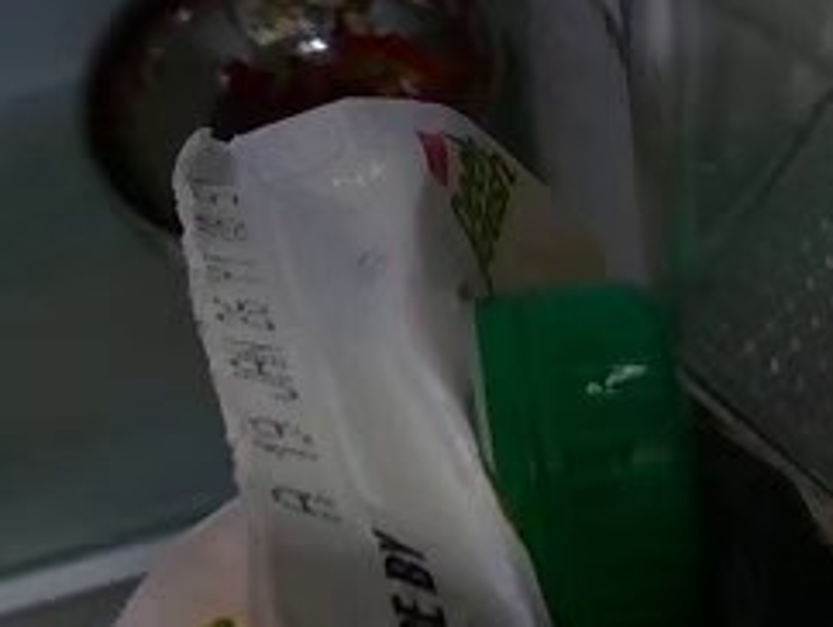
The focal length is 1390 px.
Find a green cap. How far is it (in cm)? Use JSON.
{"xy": [583, 397], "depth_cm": 8.0}
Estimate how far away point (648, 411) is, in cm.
8.1
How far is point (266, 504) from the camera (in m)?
0.074
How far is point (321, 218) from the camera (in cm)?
9.4
